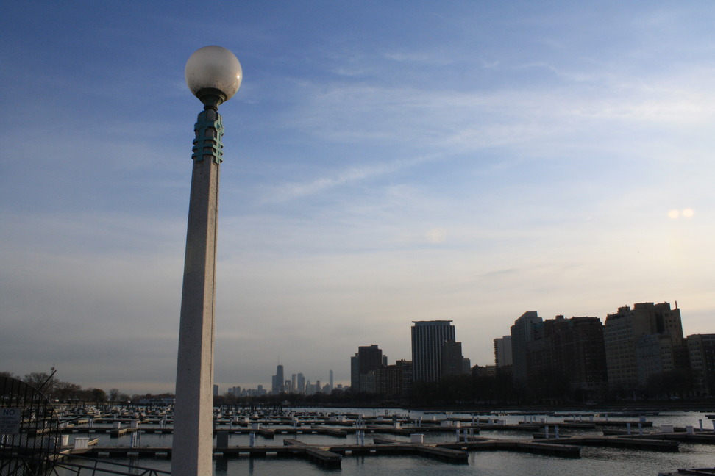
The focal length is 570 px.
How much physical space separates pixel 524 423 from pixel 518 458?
36.9 meters

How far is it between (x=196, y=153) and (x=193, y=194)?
2.42 ft

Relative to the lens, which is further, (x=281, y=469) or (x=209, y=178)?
(x=281, y=469)

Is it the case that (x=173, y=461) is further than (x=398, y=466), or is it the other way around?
(x=398, y=466)

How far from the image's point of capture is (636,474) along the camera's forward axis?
1307 inches

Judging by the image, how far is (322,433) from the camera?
2662 inches

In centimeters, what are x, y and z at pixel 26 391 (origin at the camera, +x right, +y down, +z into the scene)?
(-999, 465, 1723)

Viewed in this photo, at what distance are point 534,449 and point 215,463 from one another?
24.1 meters

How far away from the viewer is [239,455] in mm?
41438

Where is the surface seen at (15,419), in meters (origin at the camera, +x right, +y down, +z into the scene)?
(-9.66, 5.13, 16.16)

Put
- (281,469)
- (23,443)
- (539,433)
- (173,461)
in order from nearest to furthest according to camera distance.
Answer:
1. (173,461)
2. (281,469)
3. (23,443)
4. (539,433)

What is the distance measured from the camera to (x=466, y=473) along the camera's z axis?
34.6 metres

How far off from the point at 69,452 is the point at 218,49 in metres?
37.3

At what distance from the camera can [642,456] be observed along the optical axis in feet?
135

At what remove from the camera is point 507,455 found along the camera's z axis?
1666 inches

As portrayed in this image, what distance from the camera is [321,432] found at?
67938 mm

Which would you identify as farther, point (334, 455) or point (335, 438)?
point (335, 438)

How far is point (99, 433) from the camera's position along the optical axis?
64.8 m

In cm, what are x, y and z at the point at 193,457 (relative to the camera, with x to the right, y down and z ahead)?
(-245, 329, 855)

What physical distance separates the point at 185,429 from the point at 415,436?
1562 inches

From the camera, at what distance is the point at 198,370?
28.8 feet

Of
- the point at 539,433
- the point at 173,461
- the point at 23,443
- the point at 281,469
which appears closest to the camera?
the point at 173,461

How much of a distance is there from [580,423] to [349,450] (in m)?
39.2
